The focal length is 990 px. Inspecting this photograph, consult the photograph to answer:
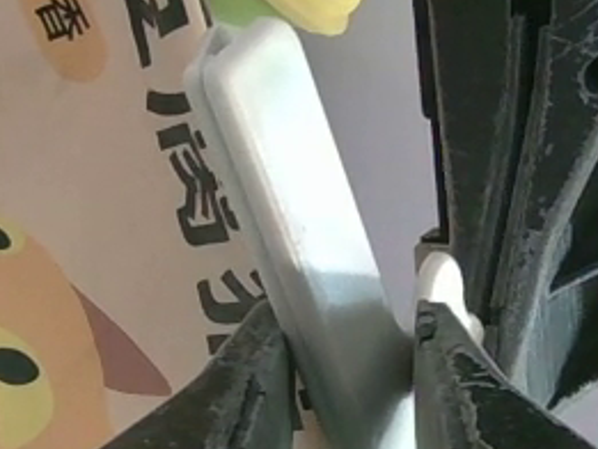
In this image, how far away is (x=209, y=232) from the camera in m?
0.147

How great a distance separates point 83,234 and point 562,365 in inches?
3.92

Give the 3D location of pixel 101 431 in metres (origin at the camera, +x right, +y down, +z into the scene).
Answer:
(-0.032, 0.034, 0.165)

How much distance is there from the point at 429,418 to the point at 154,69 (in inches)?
2.63

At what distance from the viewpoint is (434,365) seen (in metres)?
0.115

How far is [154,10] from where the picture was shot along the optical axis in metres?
0.141

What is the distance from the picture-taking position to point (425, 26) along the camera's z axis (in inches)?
9.19

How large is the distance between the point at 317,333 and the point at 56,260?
0.054 m

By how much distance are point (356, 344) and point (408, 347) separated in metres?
0.012

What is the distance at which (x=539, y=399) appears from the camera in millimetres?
185

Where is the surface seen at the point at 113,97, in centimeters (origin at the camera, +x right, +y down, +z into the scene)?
(-2.7, -1.9, 14.8)

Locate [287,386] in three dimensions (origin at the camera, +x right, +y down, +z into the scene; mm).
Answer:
(-1, 19, 120)

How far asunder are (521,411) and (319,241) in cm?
3.9

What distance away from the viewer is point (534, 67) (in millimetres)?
208

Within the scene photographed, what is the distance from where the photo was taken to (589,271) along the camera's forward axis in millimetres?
203

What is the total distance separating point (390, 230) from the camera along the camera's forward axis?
877 millimetres

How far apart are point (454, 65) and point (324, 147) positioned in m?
0.095

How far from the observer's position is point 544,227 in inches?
7.39
